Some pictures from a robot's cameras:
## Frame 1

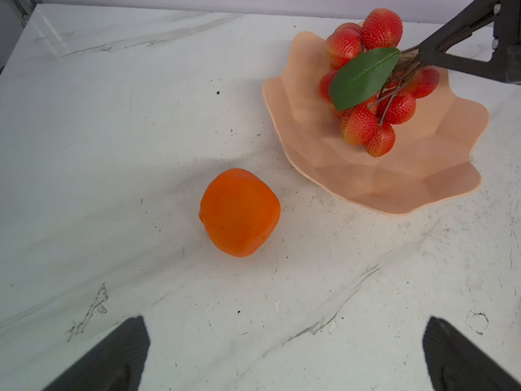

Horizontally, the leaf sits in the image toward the right.
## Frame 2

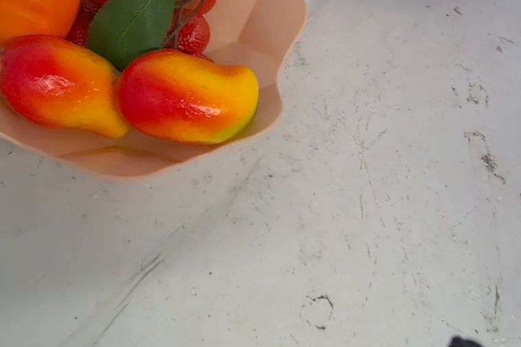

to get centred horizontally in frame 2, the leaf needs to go right.
